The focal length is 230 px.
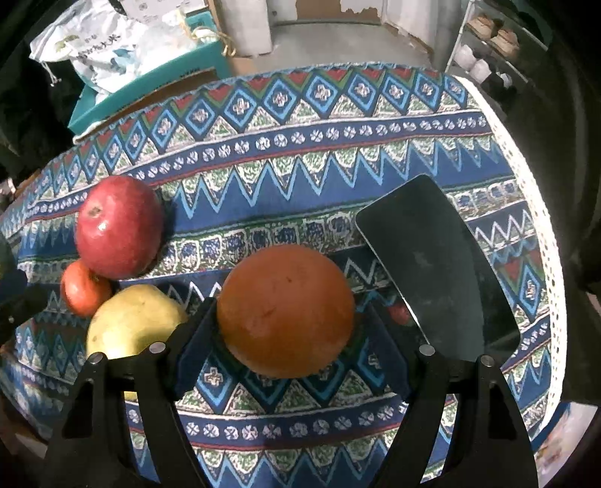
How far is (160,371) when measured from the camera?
2.40 inches

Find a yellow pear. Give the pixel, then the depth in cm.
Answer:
(132, 323), 9.1 cm

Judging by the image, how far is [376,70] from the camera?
0.170 meters

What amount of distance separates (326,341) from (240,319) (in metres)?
0.038

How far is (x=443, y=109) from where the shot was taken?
0.157 metres

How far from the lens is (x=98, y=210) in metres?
0.106

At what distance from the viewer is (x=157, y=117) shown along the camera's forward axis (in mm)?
172

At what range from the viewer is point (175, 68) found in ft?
0.928

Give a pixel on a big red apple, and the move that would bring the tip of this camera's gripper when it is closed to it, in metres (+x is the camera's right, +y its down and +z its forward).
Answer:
[118,227], offset (-0.103, -0.046, -0.019)

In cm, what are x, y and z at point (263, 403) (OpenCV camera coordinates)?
(-1.7, 10.2, 12.1)

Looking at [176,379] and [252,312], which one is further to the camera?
[252,312]

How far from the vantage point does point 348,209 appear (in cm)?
15.7

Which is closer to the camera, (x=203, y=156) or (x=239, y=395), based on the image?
(x=239, y=395)

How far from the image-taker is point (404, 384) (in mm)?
62

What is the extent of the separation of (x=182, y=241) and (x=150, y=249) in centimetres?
2.8

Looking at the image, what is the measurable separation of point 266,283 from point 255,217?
7.5 cm

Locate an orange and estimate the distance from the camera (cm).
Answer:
(286, 312), 9.1 cm

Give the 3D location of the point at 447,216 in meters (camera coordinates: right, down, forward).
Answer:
(0.111, -0.019, 0.137)

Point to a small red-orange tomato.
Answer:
(85, 287)

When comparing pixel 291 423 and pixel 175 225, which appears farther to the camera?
pixel 175 225

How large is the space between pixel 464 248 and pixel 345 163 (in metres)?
0.108
